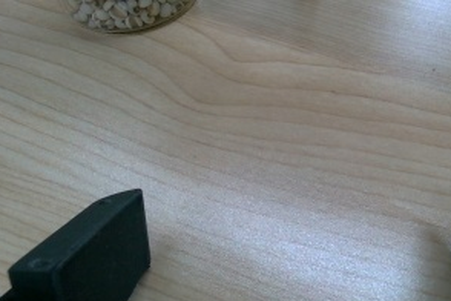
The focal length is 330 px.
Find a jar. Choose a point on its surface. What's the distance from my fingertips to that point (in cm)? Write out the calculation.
Where the fingertips would meet: pixel (297, 203), depth ≈ 11.2 cm
Jar: pixel (108, 16), depth ≈ 13.6 cm
Forward = object depth - fingertip depth = 13.6 - 11.2 = 2.4 cm
Right of the fingertips ≈ -7.5 cm
Down from the fingertips ≈ -7.5 cm
Total distance = √(forward² + right² + down²) = √(2.4² + (-7.5)² + (-7.5)²) = 10.9 cm
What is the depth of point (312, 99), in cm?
12.7
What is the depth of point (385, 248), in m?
0.10
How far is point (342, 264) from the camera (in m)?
0.10
